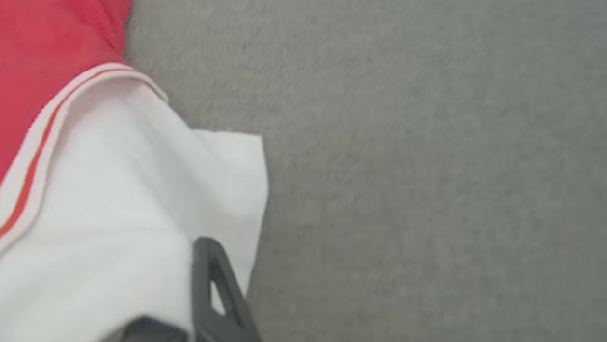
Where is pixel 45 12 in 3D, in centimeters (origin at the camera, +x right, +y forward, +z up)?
(-12.3, 21.0, 7.8)

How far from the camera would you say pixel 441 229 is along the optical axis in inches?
8.01

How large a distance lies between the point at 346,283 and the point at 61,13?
18.0cm

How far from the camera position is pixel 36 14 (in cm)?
21.0

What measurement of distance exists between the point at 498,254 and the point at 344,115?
8.0 centimetres

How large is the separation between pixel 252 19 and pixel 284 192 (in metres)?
0.101

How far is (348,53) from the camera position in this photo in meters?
0.242

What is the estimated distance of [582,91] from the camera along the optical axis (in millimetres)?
245

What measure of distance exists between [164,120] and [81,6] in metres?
0.095

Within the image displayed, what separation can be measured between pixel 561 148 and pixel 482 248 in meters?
0.060

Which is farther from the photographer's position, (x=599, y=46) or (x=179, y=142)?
(x=599, y=46)

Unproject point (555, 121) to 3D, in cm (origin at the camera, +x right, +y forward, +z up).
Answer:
(10.4, 23.5, 2.1)

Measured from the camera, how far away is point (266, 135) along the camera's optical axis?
0.214 m

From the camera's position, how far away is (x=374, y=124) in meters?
0.223

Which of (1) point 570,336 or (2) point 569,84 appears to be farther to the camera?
(2) point 569,84

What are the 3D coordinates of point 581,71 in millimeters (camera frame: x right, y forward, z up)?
(122, 251, 45)

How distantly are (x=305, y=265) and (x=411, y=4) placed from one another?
0.150 metres

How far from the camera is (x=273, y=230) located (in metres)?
0.195

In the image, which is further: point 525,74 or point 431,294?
point 525,74

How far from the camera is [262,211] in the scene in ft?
0.629

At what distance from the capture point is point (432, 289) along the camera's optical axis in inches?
7.56
